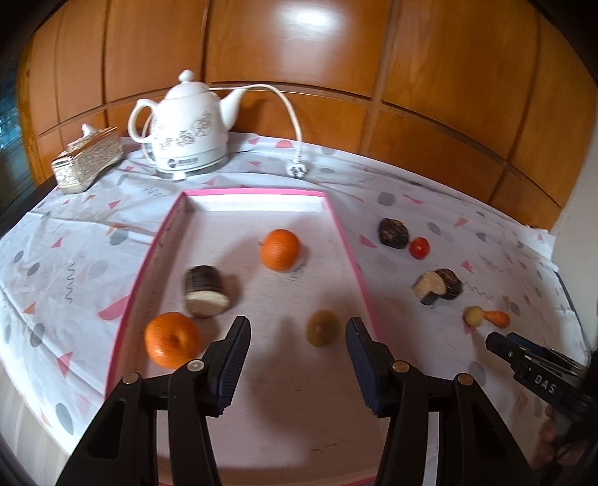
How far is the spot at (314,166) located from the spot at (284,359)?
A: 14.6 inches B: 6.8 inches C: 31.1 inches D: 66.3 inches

A

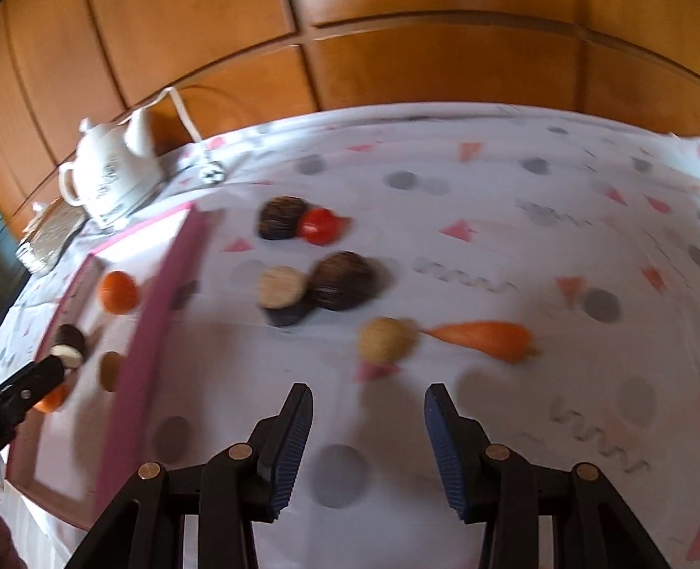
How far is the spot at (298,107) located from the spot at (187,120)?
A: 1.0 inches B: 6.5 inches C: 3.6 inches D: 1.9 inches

B

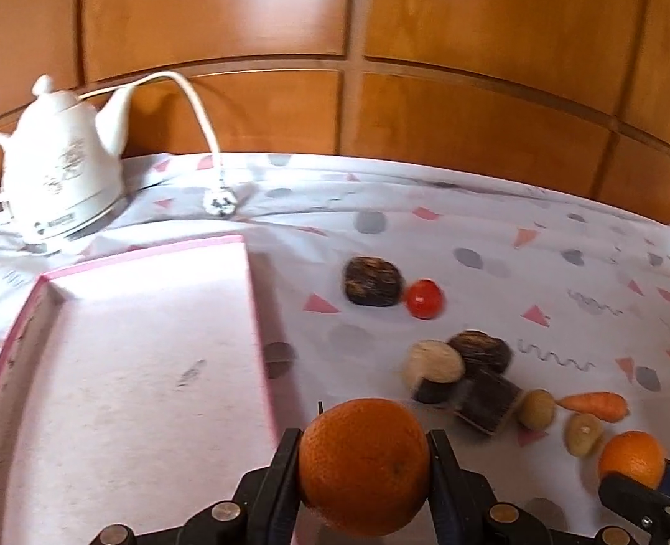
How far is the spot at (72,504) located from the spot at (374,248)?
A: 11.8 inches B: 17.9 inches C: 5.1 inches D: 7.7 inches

A

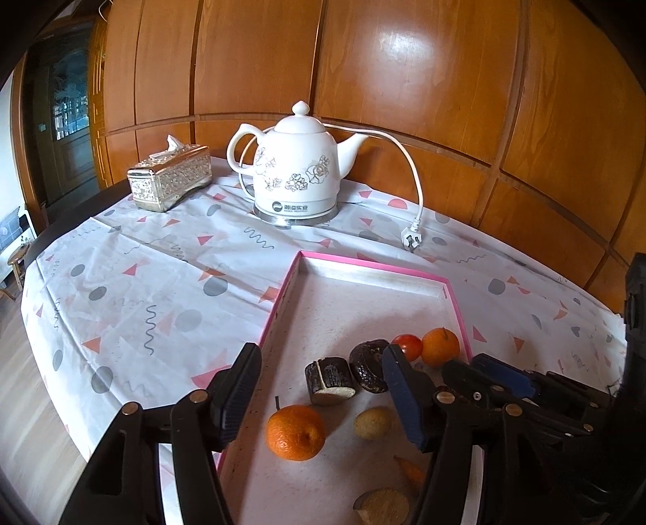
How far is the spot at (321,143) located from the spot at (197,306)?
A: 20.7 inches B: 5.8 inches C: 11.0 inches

C

